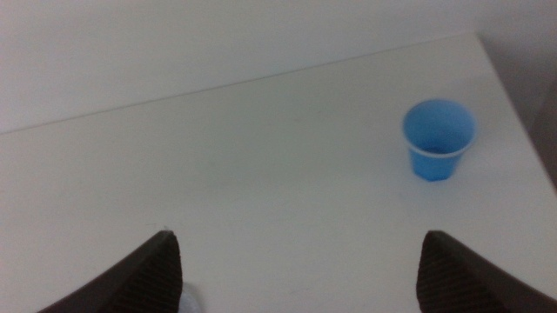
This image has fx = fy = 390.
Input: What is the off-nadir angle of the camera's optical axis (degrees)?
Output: 36
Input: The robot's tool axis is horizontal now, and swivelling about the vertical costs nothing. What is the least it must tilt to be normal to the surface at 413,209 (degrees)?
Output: 90
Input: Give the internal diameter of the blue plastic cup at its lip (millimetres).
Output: 59
